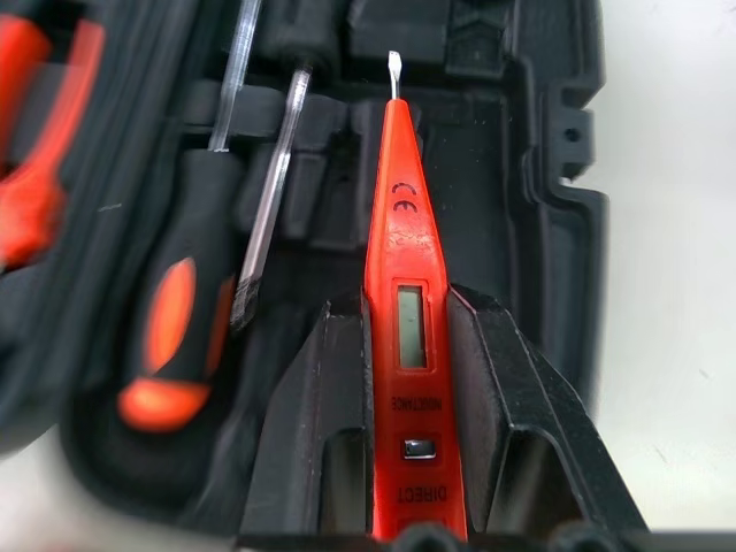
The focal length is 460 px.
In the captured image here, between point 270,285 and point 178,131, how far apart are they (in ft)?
0.198

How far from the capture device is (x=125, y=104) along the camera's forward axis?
146 millimetres

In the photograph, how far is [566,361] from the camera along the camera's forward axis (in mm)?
122

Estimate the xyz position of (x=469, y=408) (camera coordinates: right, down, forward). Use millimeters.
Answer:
(16, 21, 73)

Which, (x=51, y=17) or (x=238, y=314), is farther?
(x=51, y=17)

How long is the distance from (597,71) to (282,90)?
106 mm

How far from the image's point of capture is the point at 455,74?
16.6 cm

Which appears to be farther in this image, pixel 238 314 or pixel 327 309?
pixel 238 314

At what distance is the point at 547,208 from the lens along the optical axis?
0.138 m

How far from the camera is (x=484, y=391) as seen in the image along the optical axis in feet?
0.216

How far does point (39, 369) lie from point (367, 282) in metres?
0.097

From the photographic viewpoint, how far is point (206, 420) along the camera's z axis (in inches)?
5.10

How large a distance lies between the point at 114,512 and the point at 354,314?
0.289 feet

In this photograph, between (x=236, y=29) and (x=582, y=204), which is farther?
(x=236, y=29)

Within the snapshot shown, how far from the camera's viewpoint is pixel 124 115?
145 mm

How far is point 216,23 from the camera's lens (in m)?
0.166

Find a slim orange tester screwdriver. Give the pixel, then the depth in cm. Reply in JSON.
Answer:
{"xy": [403, 263], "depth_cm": 9.2}

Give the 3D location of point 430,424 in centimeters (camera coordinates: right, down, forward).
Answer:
(1.1, 2.6, 8.2)
